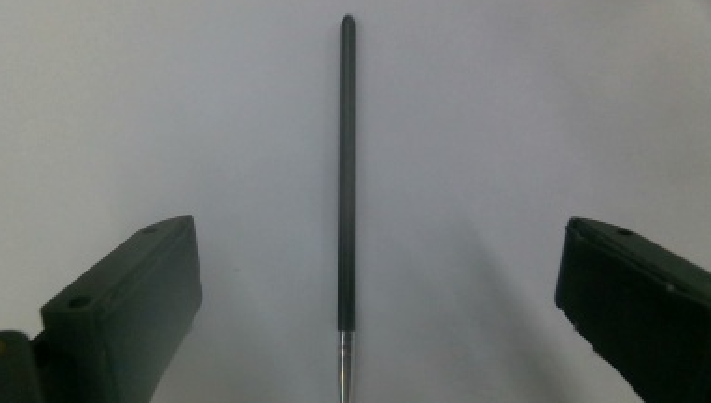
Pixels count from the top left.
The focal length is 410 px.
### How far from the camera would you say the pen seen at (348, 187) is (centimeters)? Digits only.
14.3

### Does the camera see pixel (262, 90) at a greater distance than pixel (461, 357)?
yep

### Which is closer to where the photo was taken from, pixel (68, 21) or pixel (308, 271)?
pixel (308, 271)

